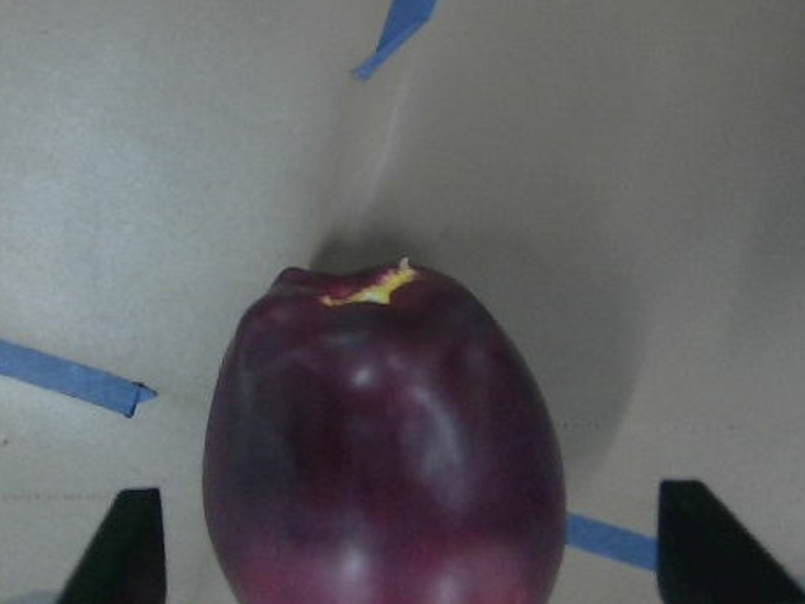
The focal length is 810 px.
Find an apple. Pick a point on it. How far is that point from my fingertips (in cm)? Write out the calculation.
Where the fingertips would meet: at (404, 501), depth ≈ 16.0 cm
Apple: at (387, 463), depth ≈ 15.4 cm
Ahead = object depth − fingertip depth = 15.4 − 16.0 = -0.6 cm
Right of the fingertips ≈ -0.4 cm
Down from the fingertips ≈ -0.9 cm
Total distance = √(ahead² + right² + down²) = √((-0.6)² + (-0.4)² + (-0.9)²) = 1.2 cm
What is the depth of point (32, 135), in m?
0.204
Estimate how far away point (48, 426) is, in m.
0.223
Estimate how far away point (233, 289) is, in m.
0.211
